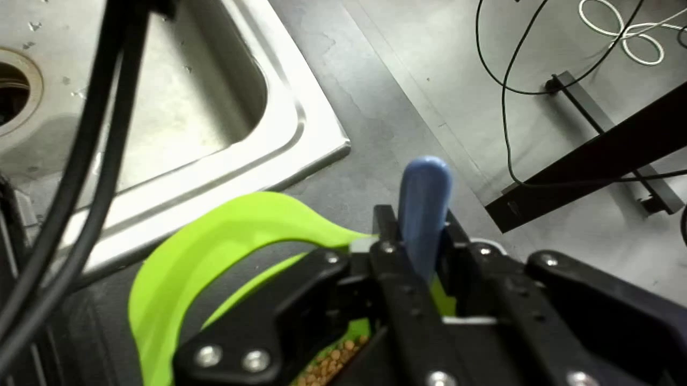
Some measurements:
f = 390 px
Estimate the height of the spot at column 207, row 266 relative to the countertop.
roughly 79 mm
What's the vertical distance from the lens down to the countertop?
roughly 256 mm
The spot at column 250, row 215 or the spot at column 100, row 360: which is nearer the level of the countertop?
the spot at column 100, row 360
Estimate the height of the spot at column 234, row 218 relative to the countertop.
roughly 76 mm
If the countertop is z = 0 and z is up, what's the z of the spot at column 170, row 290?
roughly 81 mm
